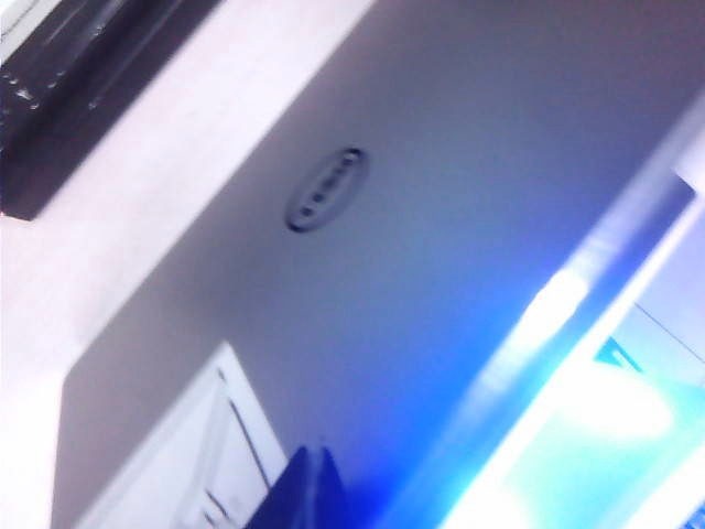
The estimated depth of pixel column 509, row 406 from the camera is 8.3 centimeters.
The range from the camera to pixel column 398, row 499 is 8.5 centimeters.
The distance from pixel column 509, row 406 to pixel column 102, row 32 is 25.7 centimeters.
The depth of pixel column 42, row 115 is 24.3 centimeters.
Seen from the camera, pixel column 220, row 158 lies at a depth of 28.4 centimeters.
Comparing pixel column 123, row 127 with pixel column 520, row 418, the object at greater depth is pixel column 123, row 127.
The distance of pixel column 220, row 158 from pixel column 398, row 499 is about 23.9 centimeters.
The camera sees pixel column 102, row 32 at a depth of 24.3 centimeters.
